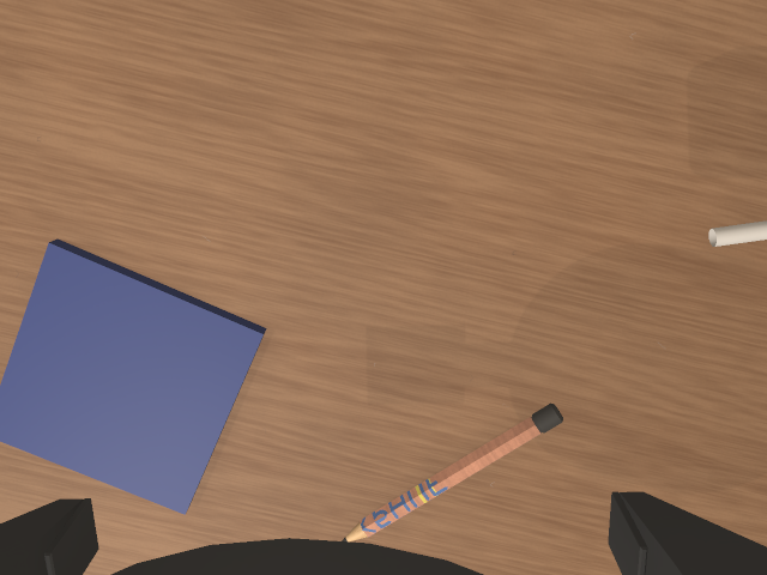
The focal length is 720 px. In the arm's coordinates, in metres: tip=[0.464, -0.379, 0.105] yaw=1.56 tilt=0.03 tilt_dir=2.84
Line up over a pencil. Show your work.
Pencil: at (457, 472)
Where the gripper would land: (370, 318)
Gap right in the image ≈ 0.030 m
Gap up in the image ≈ -0.056 m
Image right, in the arm's axes = (cos(yaw), sin(yaw)) = (cos(1.56), sin(1.56)) = (0.011, 1.000)
Image up, in the arm's axes = (-sin(yaw), cos(yaw)) = (-1.000, 0.011)
Move = gap right · image right + gap up · image up = 0.030 · (0.011, 1.000) + (-0.056) · (-1.000, 0.011) = (0.056, 0.029) m
New position = tip + move = (0.464, -0.379) + (0.056, 0.029) = (0.520, -0.350) m
Length of the move = √(0.056² + 0.029²) = 0.063 m
Lined up before moving (within 0.02 m)? 0.063 ≥ 0.02, so no
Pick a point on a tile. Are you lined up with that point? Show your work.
Tile: at (122, 376)
Where the gripper would land: (370, 318)
Gap right in the image ≈ -0.086 m
Gap up in the image ≈ -0.017 m
Image right, in the arm's axes = (cos(yaw), sin(yaw)) = (cos(1.56), sin(1.56)) = (0.011, 1.000)
Image up, in the arm's axes = (-sin(yaw), cos(yaw)) = (-1.000, 0.011)
Move = gap right · image right + gap up · image up = -0.086 · (0.011, 1.000) + (-0.017) · (-1.000, 0.011) = (0.016, -0.086) m
New position = tip + move = (0.464, -0.379) + (0.016, -0.086) = (0.480, -0.465) m
Length of the move = √(0.016² + (-0.086)²) = 0.087 m
Lined up (within 0.02 m)? 0.087 ≥ 0.02, so no
